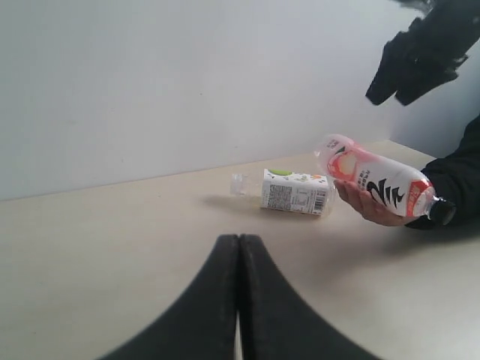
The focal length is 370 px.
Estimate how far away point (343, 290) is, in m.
0.473
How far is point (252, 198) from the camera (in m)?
0.682
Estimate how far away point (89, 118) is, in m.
0.624
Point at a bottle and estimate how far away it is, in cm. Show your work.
Pixel: (397, 185)
Edges: (375, 199), (397, 162)
Size in pixels = sqrt((397 - 375)^2 + (199 - 162)^2) = 43 px
Real size ≈ 5.3 cm
Distance = focal length * real size / size in pixels = 370 * 5.3 / 43 = 45.6 cm
